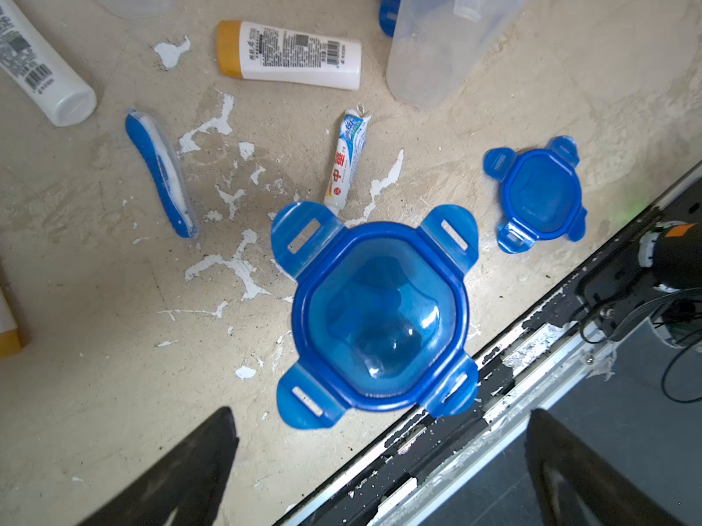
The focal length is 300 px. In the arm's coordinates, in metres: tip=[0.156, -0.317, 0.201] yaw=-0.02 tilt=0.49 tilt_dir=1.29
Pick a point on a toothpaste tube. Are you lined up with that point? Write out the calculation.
Toothpaste tube: at (352, 130)
Where the gripper would land: (368, 374)
Gap right in the image ≈ -0.001 m
Gap up in the image ≈ 0.161 m
Image right, in the arm's axes = (cos(yaw), sin(yaw)) = (cos(-0.02), sin(-0.02)) = (1.000, -0.020)
Image up, in the arm's axes = (-sin(yaw), cos(yaw)) = (0.020, 1.000)
Move = gap right × image right + gap up × image up = -0.001 × (1.000, -0.020) + 0.161 × (0.020, 1.000) = (0.002, 0.161) m
Goal = tip + move = (0.156, -0.317) + (0.002, 0.161) = (0.158, -0.156) m
Distance to move = √(0.002² + 0.161²) = 0.161 m
Lined up (within 0.02 m)? 0.161 ≥ 0.02, so no
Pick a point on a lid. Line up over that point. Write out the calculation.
Lid: at (545, 212)
Where the gripper would land: (368, 374)
Gap right in the image ≈ 0.191 m
Gap up in the image ≈ 0.094 m
Image right, in the arm's axes = (cos(yaw), sin(yaw)) = (cos(-0.02), sin(-0.02)) = (1.000, -0.020)
Image up, in the arm's axes = (-sin(yaw), cos(yaw)) = (0.020, 1.000)
Move = gap right × image right + gap up × image up = 0.191 × (1.000, -0.020) + 0.094 × (0.020, 1.000) = (0.193, 0.090) m
Goal = tip + move = (0.156, -0.317) + (0.193, 0.090) = (0.349, -0.227) m
Distance to move = √(0.193² + 0.090²) = 0.213 m
Lined up before moving (within 0.02 m)? 0.213 ≥ 0.02, so no
